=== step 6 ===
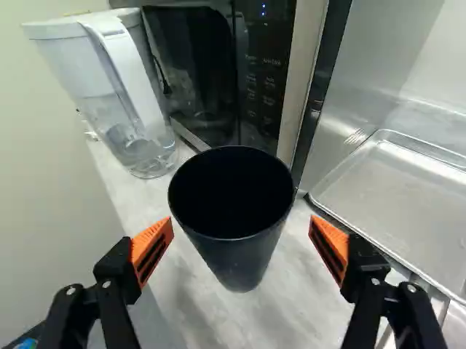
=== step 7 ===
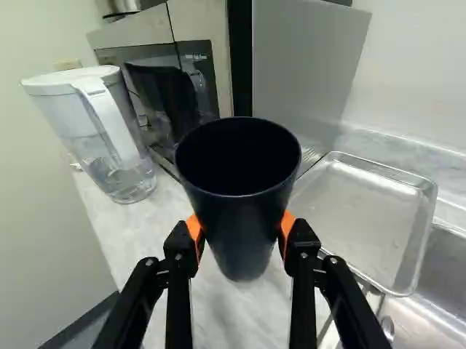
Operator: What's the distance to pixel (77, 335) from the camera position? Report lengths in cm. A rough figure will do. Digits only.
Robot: 88
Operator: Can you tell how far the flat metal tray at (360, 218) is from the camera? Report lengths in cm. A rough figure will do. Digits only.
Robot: 31
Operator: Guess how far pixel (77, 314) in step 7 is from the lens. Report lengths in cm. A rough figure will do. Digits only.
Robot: 88
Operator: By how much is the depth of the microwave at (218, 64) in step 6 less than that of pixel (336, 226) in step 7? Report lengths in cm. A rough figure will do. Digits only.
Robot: 10
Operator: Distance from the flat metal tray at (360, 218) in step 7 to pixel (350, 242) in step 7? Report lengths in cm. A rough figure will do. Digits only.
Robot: 7
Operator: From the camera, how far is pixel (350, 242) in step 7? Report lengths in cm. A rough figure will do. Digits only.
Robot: 28
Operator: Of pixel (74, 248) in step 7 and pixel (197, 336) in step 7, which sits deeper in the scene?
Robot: pixel (74, 248) in step 7
